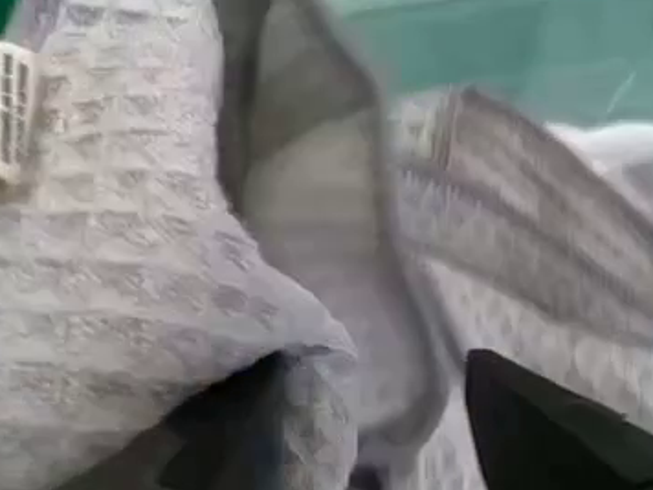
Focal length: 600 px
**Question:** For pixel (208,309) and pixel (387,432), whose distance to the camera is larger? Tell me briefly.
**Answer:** Pixel (387,432) is further away.

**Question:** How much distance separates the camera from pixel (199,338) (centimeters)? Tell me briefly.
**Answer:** It's 8.7 cm away.

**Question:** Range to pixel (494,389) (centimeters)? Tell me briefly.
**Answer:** That's 9.2 cm.

